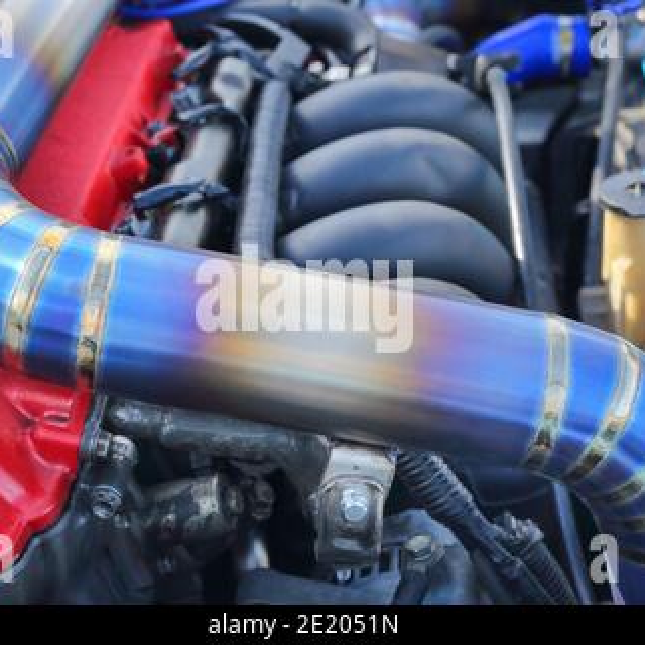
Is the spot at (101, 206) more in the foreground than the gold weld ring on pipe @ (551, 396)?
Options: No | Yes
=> No
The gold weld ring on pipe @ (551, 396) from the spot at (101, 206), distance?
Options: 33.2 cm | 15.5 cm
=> 33.2 cm
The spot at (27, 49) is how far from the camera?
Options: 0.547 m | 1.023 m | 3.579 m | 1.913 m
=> 1.023 m
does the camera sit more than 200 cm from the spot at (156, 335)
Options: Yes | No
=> No
